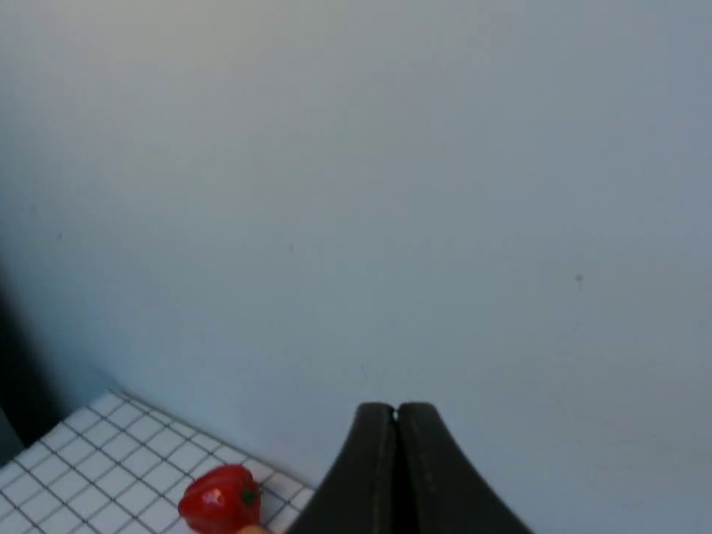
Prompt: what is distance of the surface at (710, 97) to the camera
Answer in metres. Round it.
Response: approximately 0.33 m

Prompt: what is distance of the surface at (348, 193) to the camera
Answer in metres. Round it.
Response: approximately 0.51 m

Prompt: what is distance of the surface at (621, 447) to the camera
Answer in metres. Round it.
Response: approximately 0.48 m

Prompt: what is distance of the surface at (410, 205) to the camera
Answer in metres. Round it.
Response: approximately 0.48 m

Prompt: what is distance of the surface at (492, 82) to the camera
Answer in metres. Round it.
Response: approximately 0.39 m

